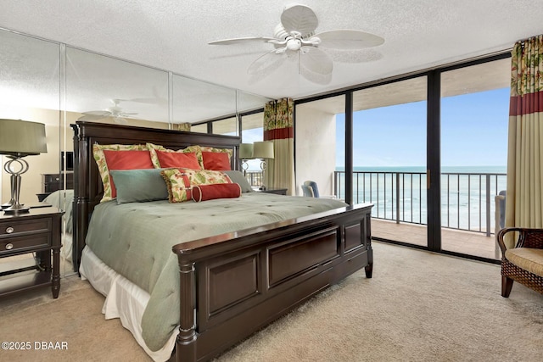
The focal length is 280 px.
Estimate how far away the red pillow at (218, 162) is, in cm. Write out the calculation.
Opposite edges: (202, 160), (230, 161)
Real size ≈ 36.8 cm
Size in the image = √((230 - 202)² + (161 - 160)²) = 28 px
Depth = focal length × real size / size in the image = 280 × 36.8 / 28 = 368.0 cm
